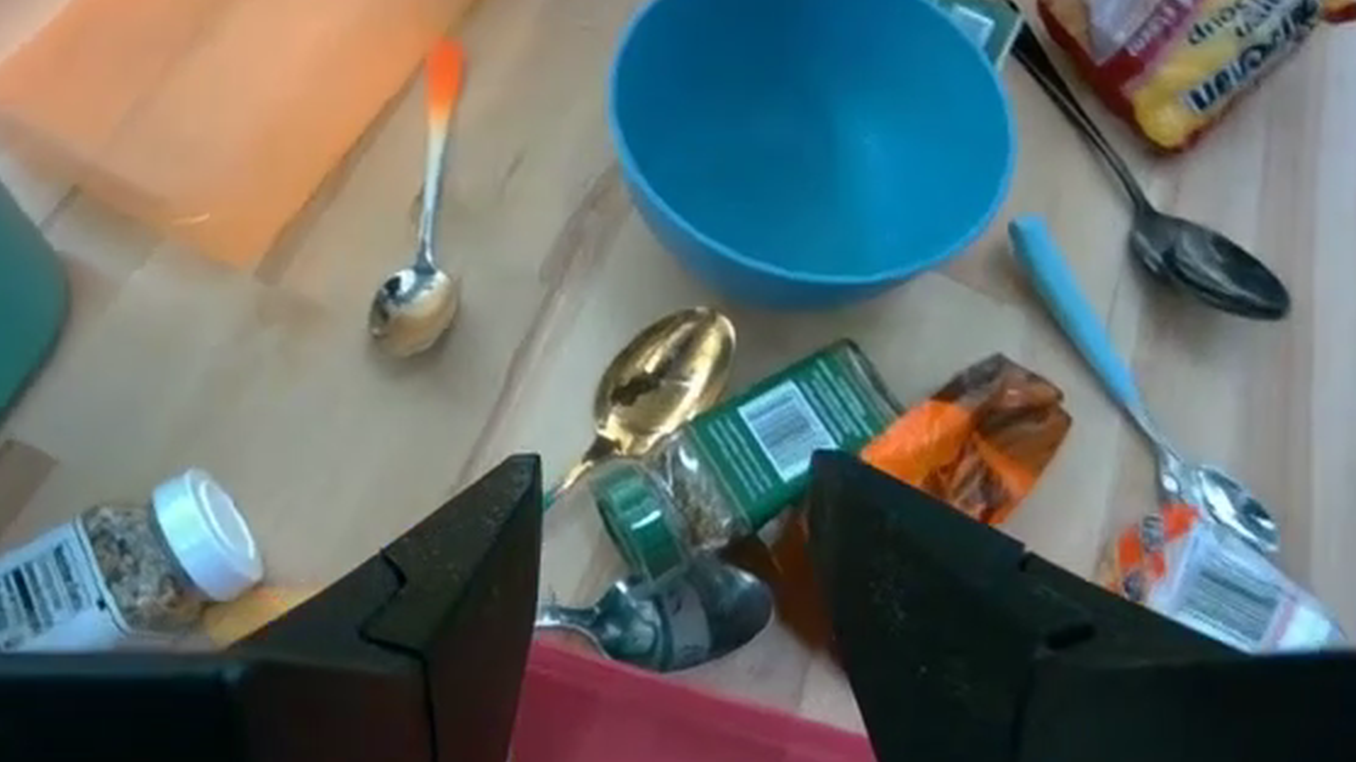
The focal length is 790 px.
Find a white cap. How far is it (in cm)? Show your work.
Location: (200, 522)
Opposite edges: (173, 477), (242, 592)
Apparent size = √((242 - 173)² + (592 - 477)²) = 134 px
Real size ≈ 4.4 cm
Distance = focal length × real size / apparent size = 790 × 4.4 / 134 = 25.9 cm
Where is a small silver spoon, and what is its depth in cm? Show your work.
Location: (665, 629)
Opposite edges: (591, 642), (771, 591)
Apparent size = √((771 - 591)² + (642 - 591)²) = 187 px
Real size ≈ 6.5 cm
Distance = focal length × real size / apparent size = 790 × 6.5 / 187 = 27.5 cm
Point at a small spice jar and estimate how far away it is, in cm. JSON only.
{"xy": [115, 580], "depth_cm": 23.9}
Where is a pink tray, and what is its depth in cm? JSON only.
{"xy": [612, 719], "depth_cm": 26.6}
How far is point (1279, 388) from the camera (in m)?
0.329
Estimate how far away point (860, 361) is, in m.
0.281
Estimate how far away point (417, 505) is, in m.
0.295
